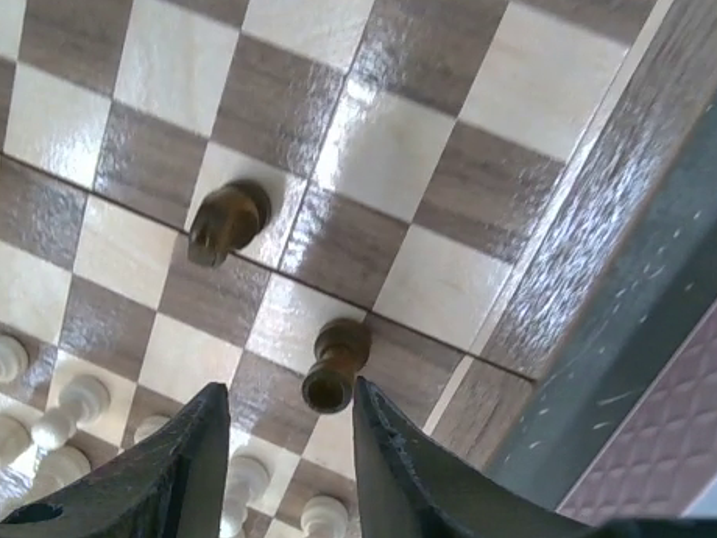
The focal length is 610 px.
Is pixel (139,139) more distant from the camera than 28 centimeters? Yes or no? No.
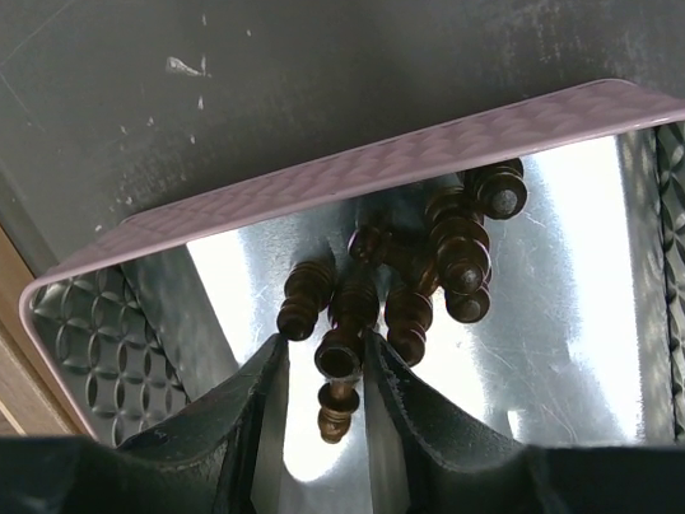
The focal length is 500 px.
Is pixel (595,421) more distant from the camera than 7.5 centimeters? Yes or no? Yes.
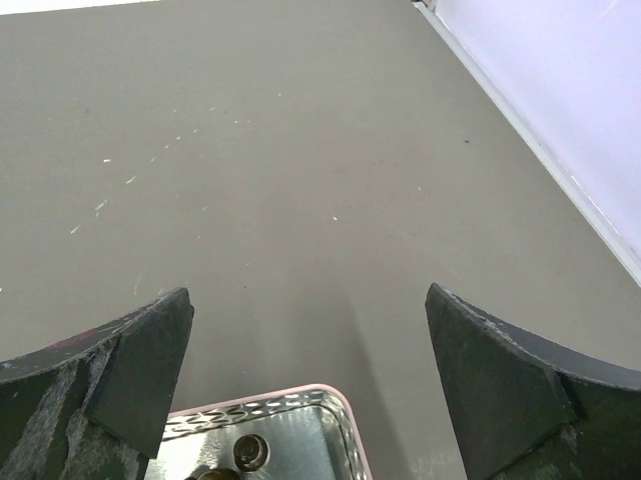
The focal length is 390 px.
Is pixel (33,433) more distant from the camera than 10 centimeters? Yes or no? No.
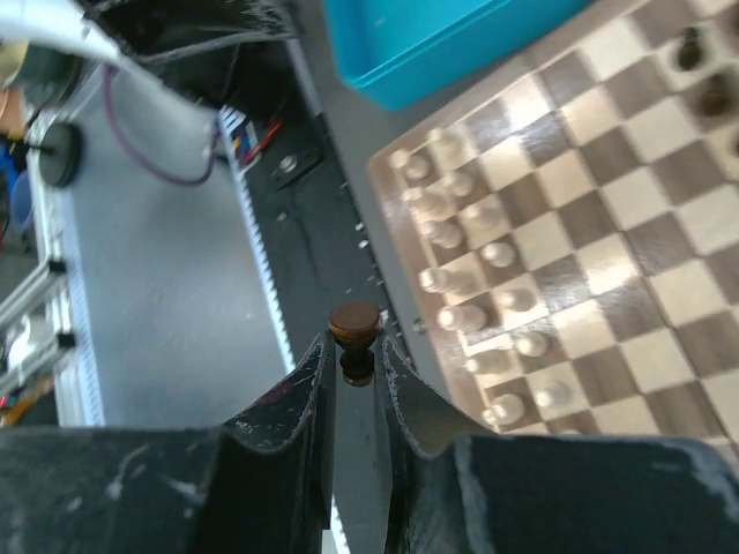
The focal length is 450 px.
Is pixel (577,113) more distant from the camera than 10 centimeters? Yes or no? Yes.
